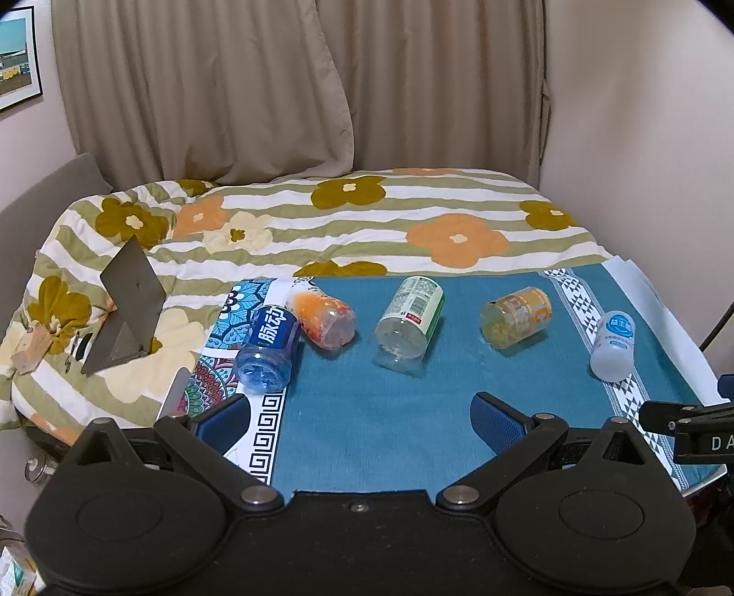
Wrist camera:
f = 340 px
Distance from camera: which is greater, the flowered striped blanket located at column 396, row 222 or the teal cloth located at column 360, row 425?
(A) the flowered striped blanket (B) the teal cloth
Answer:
A
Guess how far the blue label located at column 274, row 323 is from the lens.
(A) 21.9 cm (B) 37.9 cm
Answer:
B
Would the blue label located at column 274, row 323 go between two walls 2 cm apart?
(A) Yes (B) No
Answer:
B
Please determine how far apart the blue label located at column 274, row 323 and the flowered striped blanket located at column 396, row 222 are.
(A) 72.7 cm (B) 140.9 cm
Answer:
A
